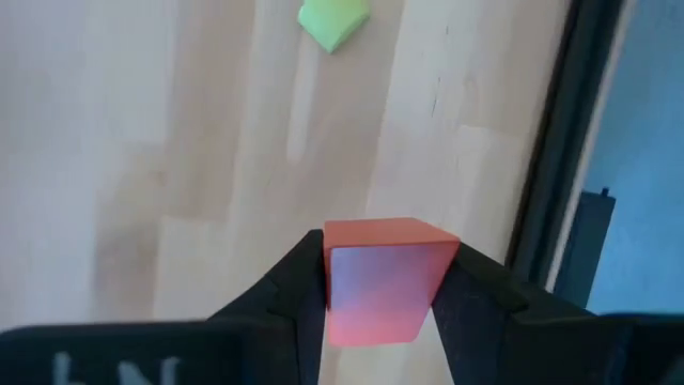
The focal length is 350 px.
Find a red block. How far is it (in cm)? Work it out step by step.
Position in the image: (378, 280)
Endpoints: (326, 282), (441, 282)
Size in pixels = 441 − 326 = 115 px
Real size ≈ 2.9 cm
Distance from the camera = focal length × real size / size in pixels = 350 × 2.9 / 115 = 8.8 cm
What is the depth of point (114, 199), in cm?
24.5
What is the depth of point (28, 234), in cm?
25.3
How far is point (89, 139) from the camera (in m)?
0.240
